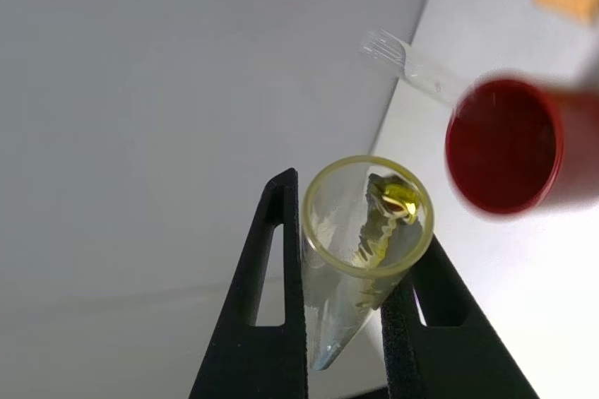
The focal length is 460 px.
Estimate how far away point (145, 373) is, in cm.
65.0
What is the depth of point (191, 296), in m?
0.582
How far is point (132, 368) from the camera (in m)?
0.631
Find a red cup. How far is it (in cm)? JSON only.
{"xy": [544, 143], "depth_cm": 31.8}
